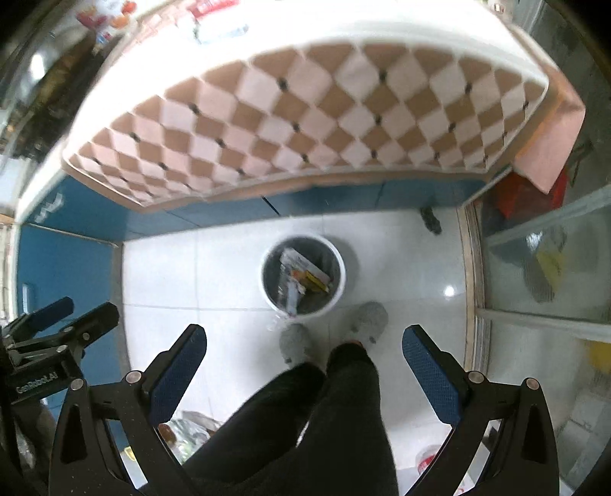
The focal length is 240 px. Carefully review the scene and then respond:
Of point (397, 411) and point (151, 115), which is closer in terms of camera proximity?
point (151, 115)

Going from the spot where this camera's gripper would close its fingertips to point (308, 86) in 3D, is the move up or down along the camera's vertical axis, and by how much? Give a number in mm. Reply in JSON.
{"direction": "up", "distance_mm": 251}

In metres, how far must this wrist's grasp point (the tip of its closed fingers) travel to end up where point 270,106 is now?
0.28

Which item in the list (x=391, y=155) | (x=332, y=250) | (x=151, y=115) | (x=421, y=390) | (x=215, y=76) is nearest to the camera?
(x=215, y=76)

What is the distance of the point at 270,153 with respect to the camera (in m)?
0.37

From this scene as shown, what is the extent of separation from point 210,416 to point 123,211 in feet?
3.39

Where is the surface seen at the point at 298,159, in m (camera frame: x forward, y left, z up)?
(0.392, 0.010, 0.179)

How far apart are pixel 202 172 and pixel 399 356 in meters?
0.93

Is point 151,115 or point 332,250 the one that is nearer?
point 151,115

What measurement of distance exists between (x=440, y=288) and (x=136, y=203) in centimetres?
110.6

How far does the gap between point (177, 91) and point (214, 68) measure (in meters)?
0.06

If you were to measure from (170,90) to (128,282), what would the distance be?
4.270 ft

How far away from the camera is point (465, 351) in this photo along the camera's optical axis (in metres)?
0.81

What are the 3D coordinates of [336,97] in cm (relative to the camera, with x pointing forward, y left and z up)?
(25.1, -4.2, 21.2)

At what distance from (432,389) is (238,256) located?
99.4 centimetres

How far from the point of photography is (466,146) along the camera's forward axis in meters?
0.31

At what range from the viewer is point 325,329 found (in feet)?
3.00

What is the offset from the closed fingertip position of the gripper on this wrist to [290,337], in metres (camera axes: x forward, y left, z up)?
(0.749, 0.055, -0.261)

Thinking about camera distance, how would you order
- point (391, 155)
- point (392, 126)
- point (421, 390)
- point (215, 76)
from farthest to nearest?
point (421, 390) > point (391, 155) > point (392, 126) > point (215, 76)

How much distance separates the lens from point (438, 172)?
0.41 m

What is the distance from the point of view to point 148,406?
0.06 metres

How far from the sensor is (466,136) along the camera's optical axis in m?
0.28

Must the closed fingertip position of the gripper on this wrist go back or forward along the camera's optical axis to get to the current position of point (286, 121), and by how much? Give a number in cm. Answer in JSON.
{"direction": "forward", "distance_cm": 16.6}

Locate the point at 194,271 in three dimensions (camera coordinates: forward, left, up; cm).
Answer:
(103.7, 52.0, -5.3)

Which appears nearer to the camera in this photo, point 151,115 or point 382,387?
point 151,115

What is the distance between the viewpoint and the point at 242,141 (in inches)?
13.02

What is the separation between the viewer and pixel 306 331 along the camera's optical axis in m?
0.91
